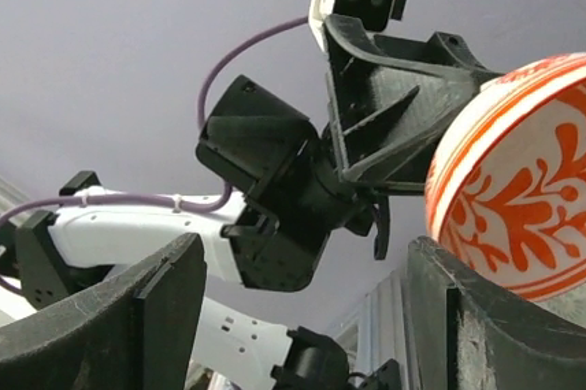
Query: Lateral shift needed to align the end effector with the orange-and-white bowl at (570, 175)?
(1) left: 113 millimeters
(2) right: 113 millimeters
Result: (2)
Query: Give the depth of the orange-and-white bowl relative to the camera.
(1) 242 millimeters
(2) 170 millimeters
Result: (1)
